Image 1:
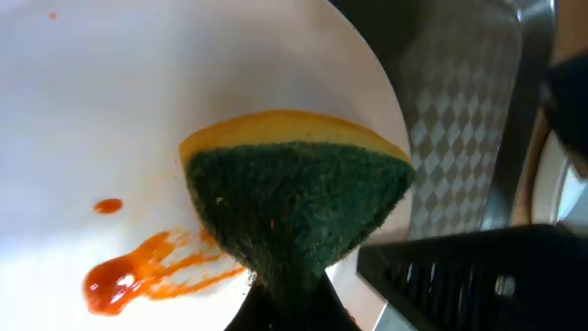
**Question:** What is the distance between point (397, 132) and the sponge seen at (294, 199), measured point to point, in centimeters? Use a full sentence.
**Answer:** The 3D distance between point (397, 132) and the sponge seen at (294, 199) comes to 7.7 centimeters.

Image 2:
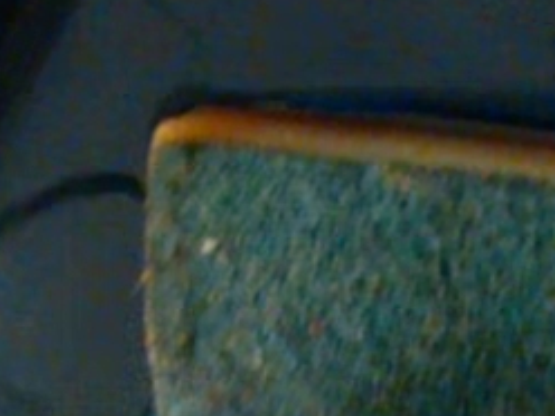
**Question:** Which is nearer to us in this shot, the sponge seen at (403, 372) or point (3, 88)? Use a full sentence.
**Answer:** Between the sponge seen at (403, 372) and point (3, 88), the one that comes first in depth is the sponge seen at (403, 372).

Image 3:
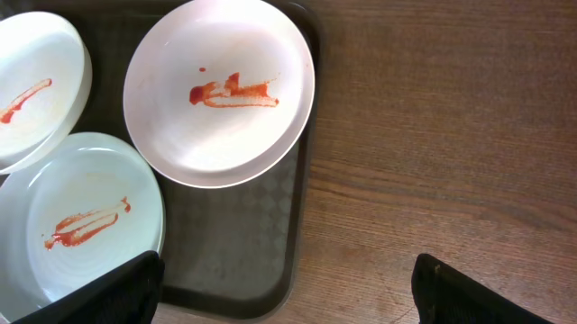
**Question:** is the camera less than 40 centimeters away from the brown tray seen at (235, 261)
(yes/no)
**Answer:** Yes.

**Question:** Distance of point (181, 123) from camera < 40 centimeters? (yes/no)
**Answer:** Yes.

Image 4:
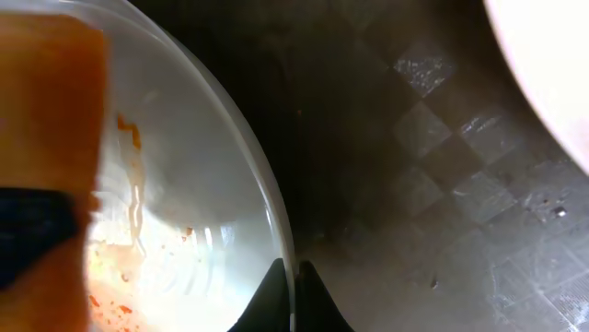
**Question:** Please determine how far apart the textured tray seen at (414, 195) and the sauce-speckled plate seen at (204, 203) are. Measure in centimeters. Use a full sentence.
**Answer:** Between the textured tray seen at (414, 195) and the sauce-speckled plate seen at (204, 203), the distance is 7.4 centimeters.

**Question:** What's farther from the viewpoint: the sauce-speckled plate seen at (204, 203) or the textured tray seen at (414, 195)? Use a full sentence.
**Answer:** Comparing the sauce-speckled plate seen at (204, 203) with the textured tray seen at (414, 195), the object at greater depth is the sauce-speckled plate.

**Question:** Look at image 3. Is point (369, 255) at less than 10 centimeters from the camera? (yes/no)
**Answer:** No.

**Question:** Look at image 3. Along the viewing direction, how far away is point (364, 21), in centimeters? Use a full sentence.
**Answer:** The distance between the camera and point (364, 21) comes out to 28.4 centimeters.

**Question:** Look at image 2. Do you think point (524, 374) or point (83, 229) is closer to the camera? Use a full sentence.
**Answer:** Of point (83, 229) and point (524, 374), the one nearer the lens is point (524, 374).

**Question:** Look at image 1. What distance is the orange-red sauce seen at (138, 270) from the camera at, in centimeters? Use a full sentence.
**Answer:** Measured from the camera, the orange-red sauce seen at (138, 270) is 10.1 centimeters away.

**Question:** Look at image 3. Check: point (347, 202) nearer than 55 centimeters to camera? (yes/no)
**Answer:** Yes.

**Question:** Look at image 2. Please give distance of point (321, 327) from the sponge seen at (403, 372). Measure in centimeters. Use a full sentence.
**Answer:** Measured in 3D, the distance from point (321, 327) to the sponge seen at (403, 372) is 1.0 centimeters.

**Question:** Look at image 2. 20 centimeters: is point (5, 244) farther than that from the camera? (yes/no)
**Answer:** No.

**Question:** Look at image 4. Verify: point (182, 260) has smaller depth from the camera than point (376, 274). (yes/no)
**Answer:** No.

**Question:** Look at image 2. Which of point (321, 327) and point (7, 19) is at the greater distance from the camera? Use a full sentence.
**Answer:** Seen from the camera, of point (321, 327) and point (7, 19) the further one is point (7, 19).

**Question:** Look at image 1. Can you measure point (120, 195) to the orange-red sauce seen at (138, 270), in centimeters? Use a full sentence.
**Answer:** The straight-line distance between point (120, 195) and the orange-red sauce seen at (138, 270) is 2.8 centimeters.

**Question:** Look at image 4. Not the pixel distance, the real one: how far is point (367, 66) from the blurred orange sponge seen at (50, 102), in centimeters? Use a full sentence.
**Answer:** A straight line from point (367, 66) to the blurred orange sponge seen at (50, 102) would be 9.0 centimeters long.

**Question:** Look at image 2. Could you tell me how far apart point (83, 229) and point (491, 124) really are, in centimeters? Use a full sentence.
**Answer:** As the crow flies, point (83, 229) to point (491, 124) is 5.6 centimeters.

